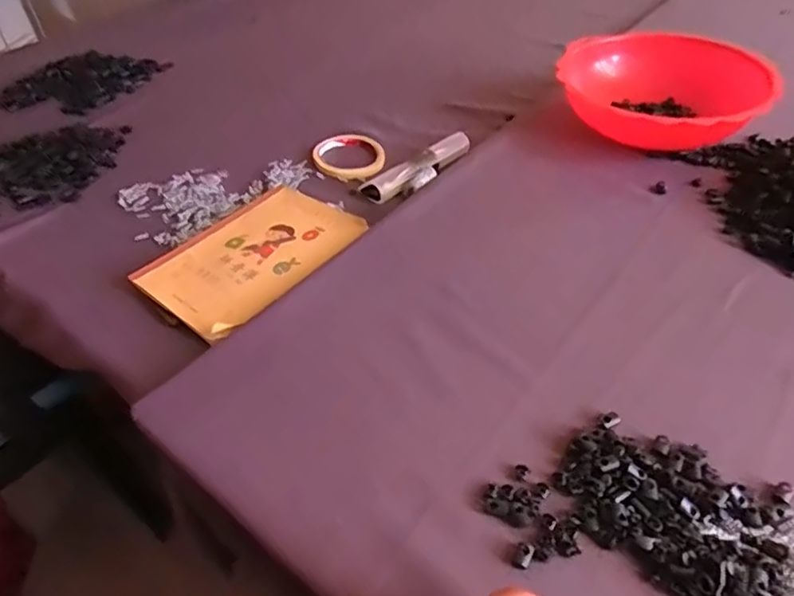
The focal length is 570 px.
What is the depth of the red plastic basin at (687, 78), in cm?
74.3
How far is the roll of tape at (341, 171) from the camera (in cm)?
75.4
